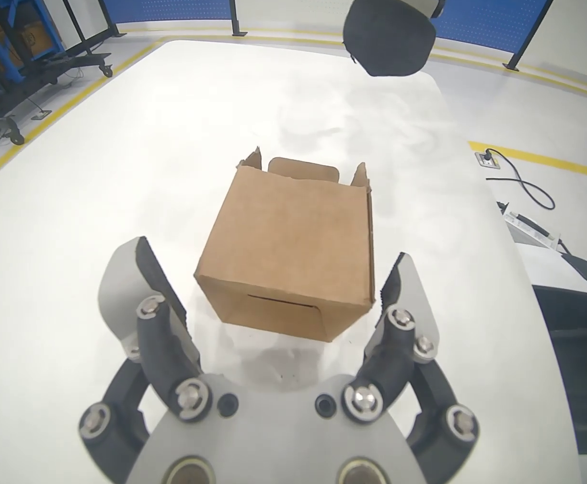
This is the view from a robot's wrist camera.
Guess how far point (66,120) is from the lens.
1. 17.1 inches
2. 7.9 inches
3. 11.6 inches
3. 11.6 inches
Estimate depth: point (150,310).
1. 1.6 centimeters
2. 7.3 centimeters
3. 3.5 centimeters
2. 7.3 centimeters
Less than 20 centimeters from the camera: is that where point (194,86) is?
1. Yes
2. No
2. No
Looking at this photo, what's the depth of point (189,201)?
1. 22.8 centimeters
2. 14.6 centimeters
1. 22.8 centimeters
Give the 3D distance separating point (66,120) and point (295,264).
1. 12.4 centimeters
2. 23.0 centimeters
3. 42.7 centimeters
3. 42.7 centimeters
